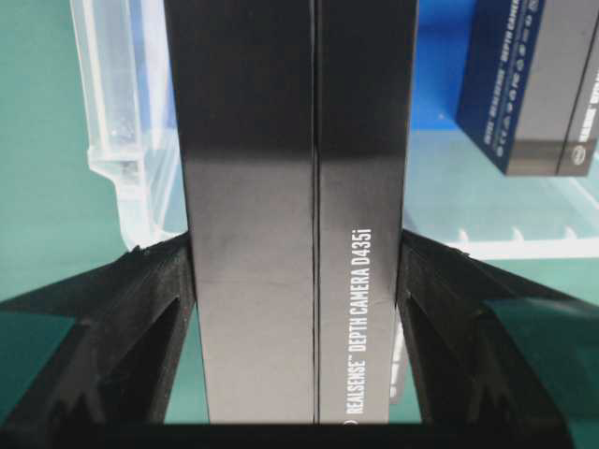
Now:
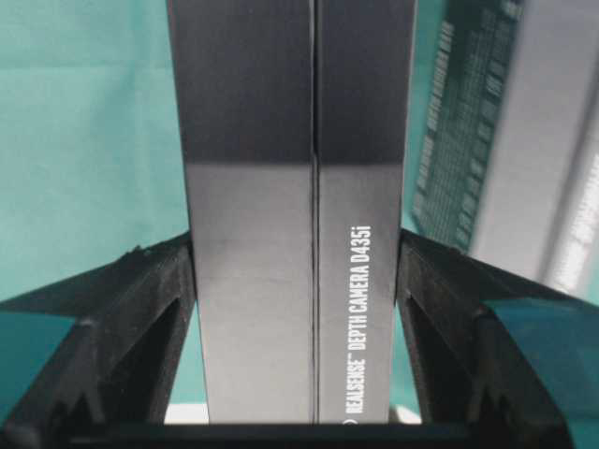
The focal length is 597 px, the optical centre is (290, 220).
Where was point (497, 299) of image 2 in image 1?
on the gripper
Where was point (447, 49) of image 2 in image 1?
hidden
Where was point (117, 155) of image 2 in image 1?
hidden
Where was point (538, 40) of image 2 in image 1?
hidden
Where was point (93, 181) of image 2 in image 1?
hidden
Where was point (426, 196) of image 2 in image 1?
hidden
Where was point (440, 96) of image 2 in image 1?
hidden
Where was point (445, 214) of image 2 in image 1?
hidden
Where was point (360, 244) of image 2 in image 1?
moved
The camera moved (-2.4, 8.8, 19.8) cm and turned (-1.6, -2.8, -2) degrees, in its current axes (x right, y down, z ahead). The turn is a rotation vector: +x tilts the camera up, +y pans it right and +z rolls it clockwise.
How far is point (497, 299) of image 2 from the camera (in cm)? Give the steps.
Match in image 1: it moves with the camera, so can't triangulate
Depth by eye ≈ 10.8 cm
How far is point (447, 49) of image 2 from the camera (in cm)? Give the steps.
Match in image 1: hidden, so can't triangulate
Depth by eye ≈ 27.7 cm
